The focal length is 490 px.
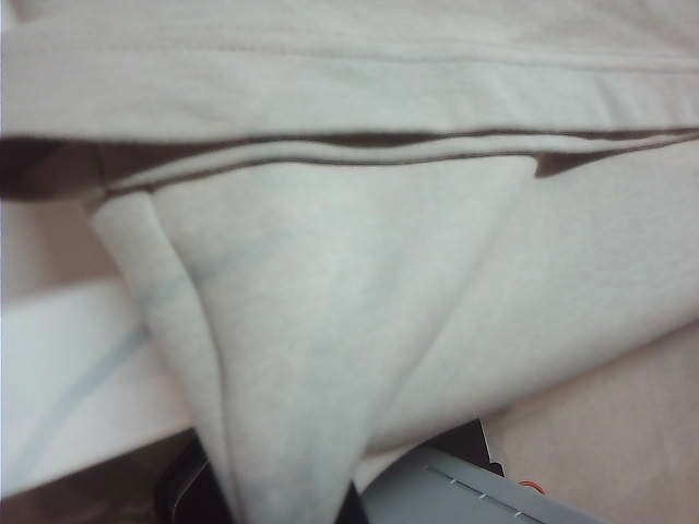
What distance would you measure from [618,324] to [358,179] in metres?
0.101

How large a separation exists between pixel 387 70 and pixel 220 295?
7.6 cm

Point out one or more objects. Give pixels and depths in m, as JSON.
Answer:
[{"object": "cloth", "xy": [329, 329], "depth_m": 0.108}]

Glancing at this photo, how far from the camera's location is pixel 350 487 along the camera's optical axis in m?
0.083

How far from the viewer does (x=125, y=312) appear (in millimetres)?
116

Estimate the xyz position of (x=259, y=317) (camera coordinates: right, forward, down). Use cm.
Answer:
(-2.1, 10.4, 1.1)

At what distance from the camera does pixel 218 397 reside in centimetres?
10.1

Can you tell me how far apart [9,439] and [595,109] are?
183 mm

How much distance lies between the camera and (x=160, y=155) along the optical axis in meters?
0.111

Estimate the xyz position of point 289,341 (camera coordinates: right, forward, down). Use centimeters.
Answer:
(-1.4, 10.4, 1.6)

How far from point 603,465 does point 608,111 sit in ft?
3.690

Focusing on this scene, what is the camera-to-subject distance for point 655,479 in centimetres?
113.0

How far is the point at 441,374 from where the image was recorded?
0.432 ft

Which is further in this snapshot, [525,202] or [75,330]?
[525,202]

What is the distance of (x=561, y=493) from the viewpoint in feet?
3.400

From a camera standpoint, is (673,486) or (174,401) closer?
(174,401)

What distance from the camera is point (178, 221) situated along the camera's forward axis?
0.359 feet

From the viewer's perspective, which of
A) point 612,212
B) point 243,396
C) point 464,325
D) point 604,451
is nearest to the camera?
point 243,396
